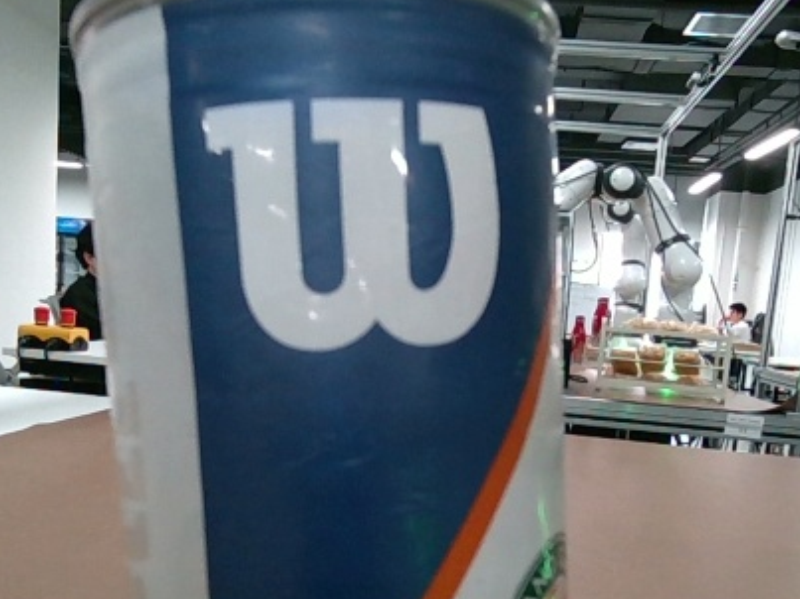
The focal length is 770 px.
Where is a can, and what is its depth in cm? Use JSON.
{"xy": [318, 112], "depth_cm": 8.1}
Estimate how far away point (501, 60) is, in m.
0.088
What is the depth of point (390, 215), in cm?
8.3
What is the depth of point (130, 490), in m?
0.096
